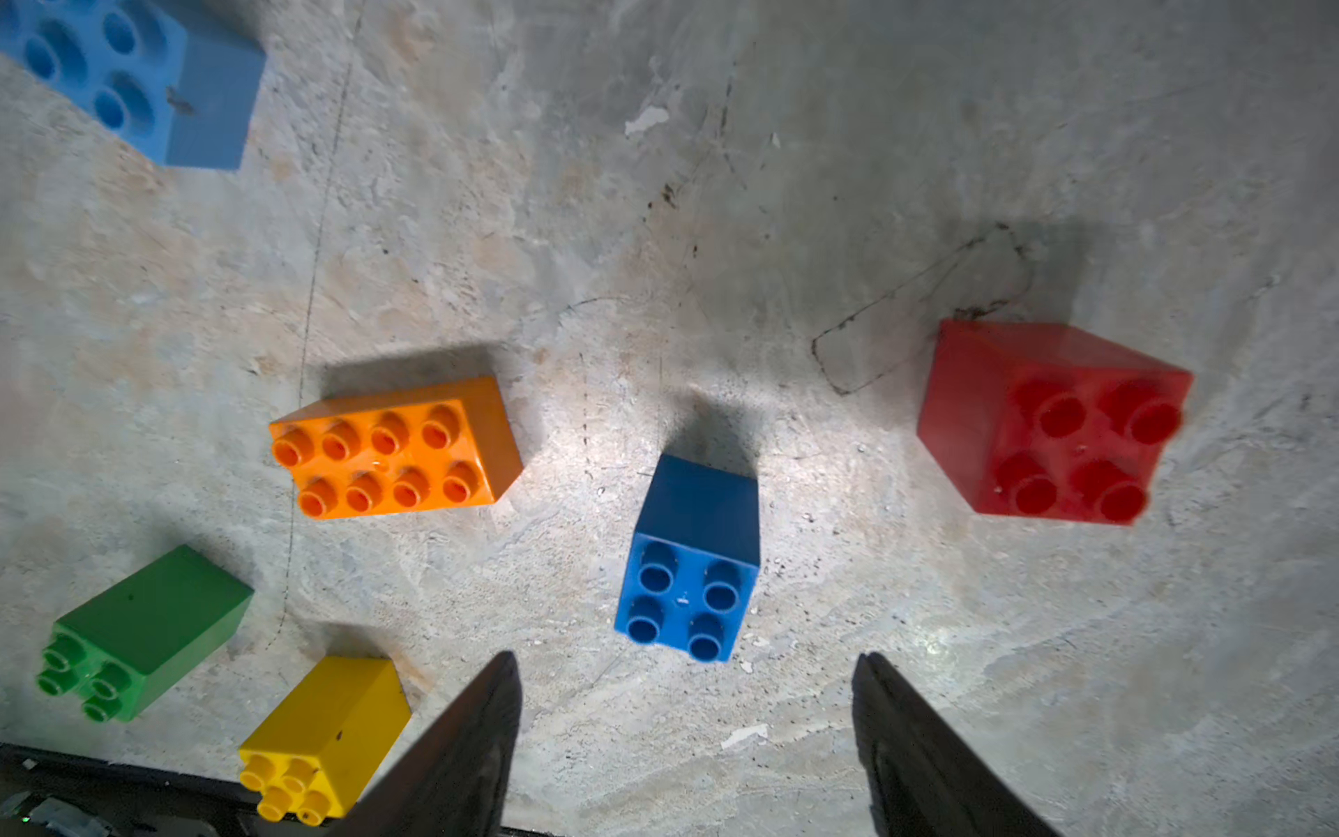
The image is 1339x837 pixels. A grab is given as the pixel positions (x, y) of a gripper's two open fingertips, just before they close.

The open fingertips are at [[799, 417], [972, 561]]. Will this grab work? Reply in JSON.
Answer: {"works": false, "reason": "slips"}

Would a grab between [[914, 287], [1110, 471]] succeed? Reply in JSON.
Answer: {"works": true}

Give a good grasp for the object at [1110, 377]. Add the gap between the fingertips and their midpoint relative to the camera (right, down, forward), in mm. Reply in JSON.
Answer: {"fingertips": [[936, 520], [1041, 239]], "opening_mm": 70, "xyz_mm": [76, -4, 119]}

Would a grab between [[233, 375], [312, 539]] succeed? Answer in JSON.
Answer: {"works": false, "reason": "misses"}

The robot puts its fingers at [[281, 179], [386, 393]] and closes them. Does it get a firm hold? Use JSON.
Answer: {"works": false, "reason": "finger_hits_object"}

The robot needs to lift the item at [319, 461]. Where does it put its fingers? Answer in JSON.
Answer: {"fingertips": [[379, 354], [441, 519]]}

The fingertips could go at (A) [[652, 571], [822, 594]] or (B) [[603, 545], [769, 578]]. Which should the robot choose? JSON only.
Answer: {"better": "B", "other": "finger_hits_object"}

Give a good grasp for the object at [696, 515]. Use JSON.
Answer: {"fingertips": [[606, 507], [780, 557]]}

